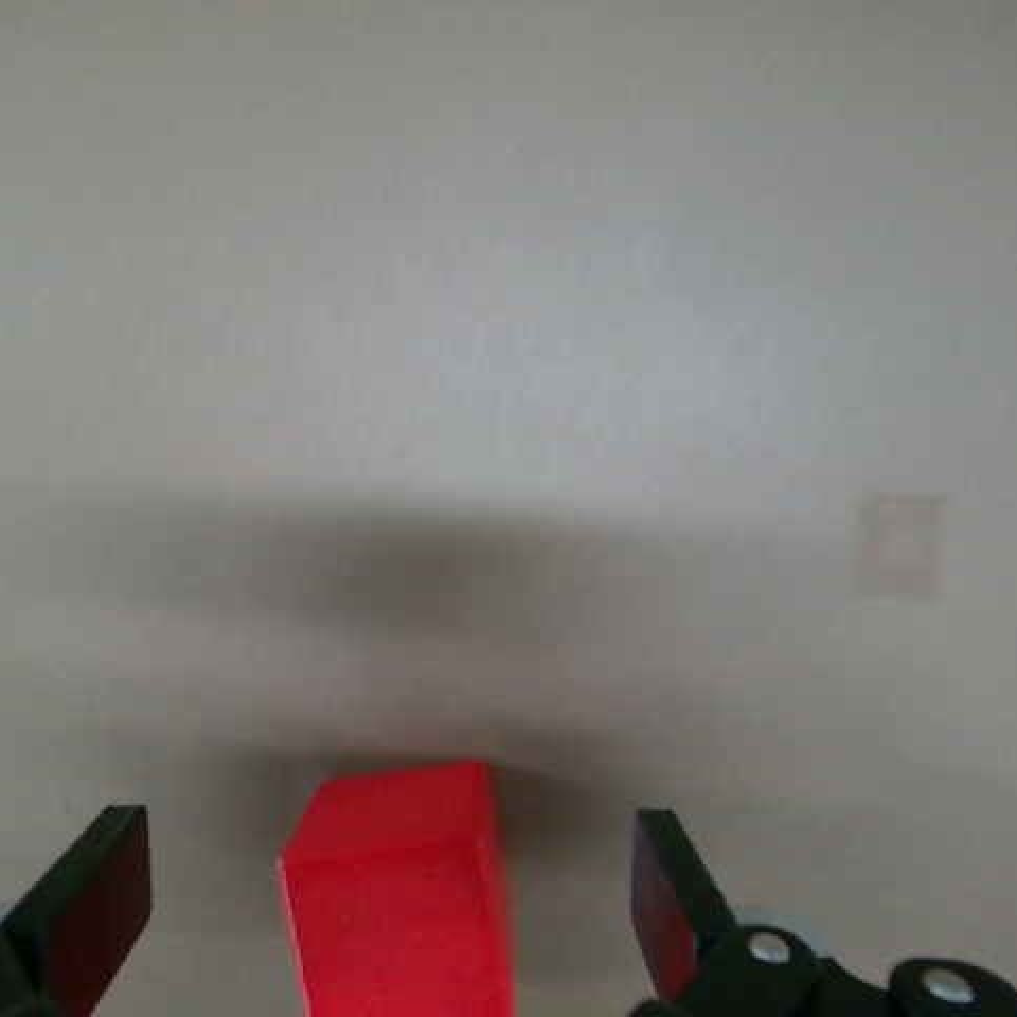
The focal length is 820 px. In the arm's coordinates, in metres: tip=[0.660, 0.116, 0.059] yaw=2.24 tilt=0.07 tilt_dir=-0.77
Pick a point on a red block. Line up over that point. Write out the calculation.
Red block: at (388, 863)
Spot straight below the gripper: (426, 707)
Gap right in the image ≈ -0.005 m
Gap up in the image ≈ -0.019 m
Image right, in the arm's axes = (cos(yaw), sin(yaw)) = (cos(2.24), sin(2.24)) = (-0.620, 0.784)
Image up, in the arm's axes = (-sin(yaw), cos(yaw)) = (-0.784, -0.620)
Move = gap right × image right + gap up × image up = -0.005 × (-0.620, 0.784) + (-0.019) × (-0.784, -0.620) = (0.018, 0.008) m
Target = tip + move = (0.660, 0.116) + (0.018, 0.008) = (0.678, 0.124) m
Length of the move = √(0.018² + 0.008²) = 0.01970 m
Lined up before the move (within 0.02 m)? 0.01970 < 0.02, so yes
